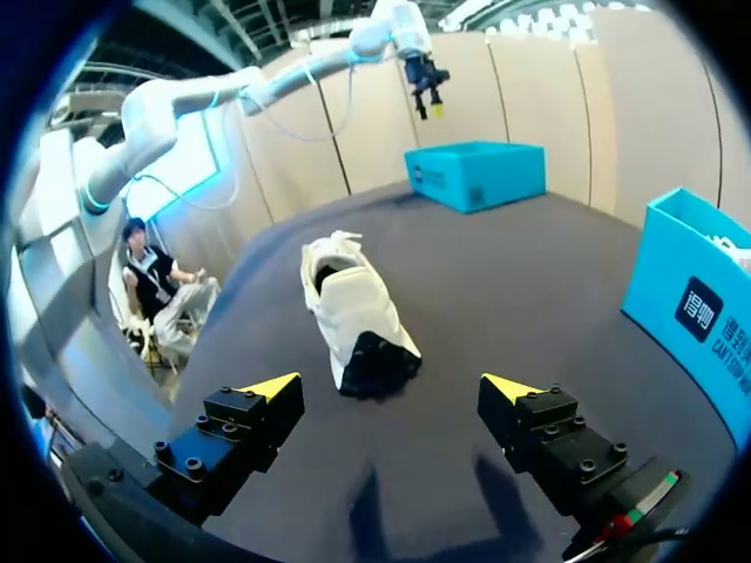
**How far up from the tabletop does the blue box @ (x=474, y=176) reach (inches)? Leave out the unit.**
5.5

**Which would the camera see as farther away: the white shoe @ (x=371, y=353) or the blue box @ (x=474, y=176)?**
blue box

